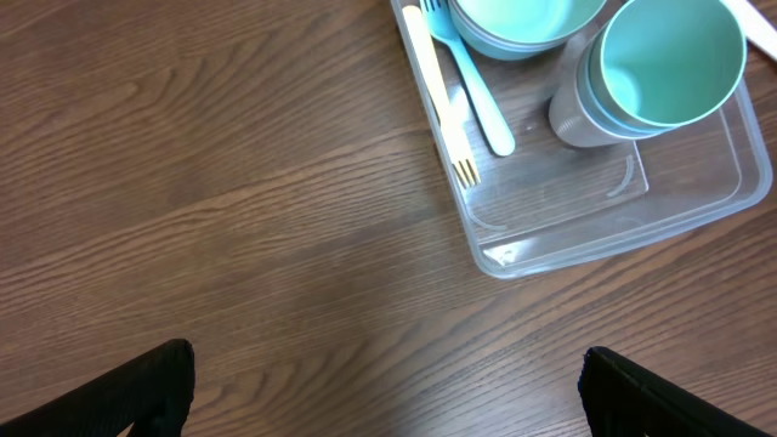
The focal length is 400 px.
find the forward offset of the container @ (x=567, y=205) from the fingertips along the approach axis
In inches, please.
Around 9.3 inches.
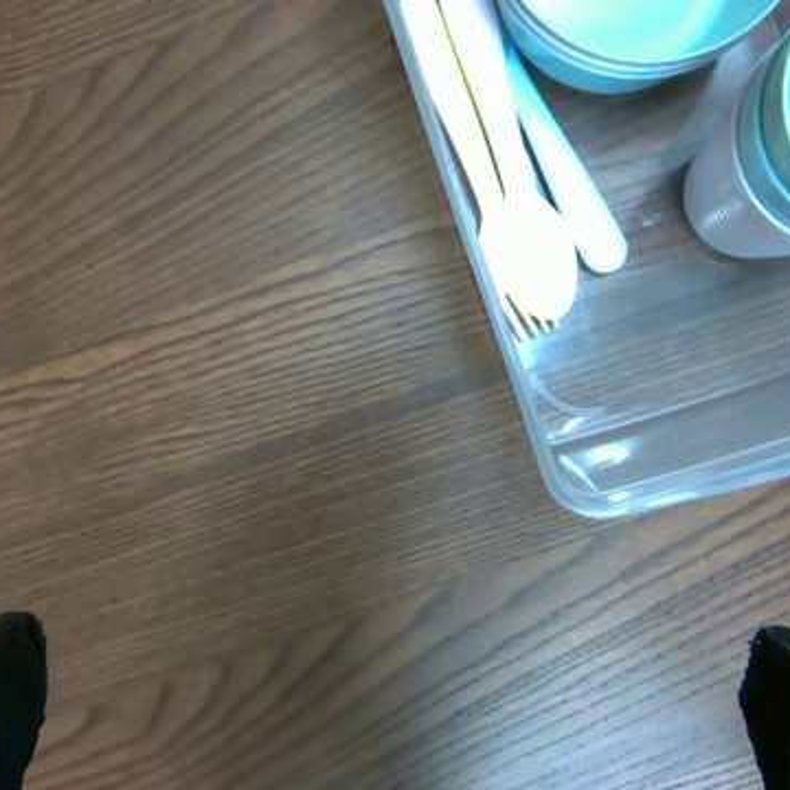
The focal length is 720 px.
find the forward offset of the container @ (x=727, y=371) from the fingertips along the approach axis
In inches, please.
Around 8.8 inches.
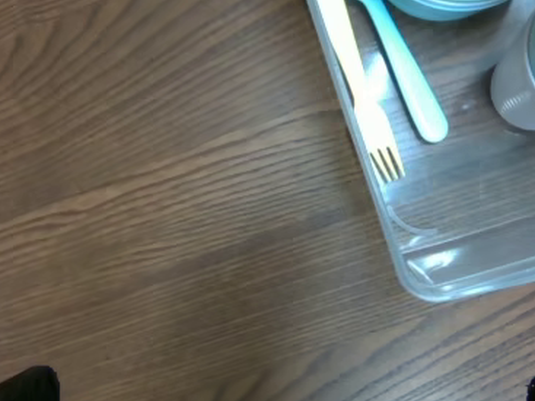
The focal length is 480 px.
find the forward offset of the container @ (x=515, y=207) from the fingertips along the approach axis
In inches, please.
Around 8.8 inches.
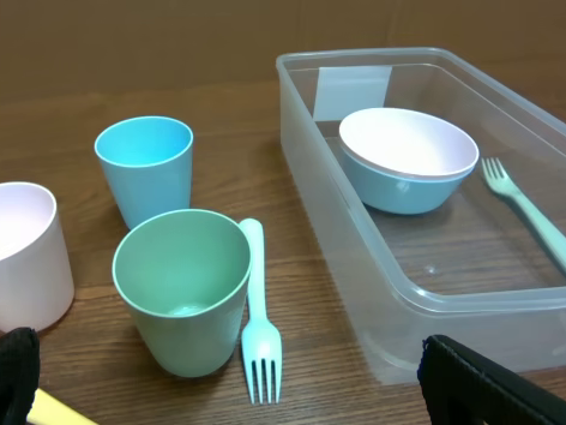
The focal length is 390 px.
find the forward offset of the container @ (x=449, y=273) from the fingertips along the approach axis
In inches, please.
Around 7.2 inches.
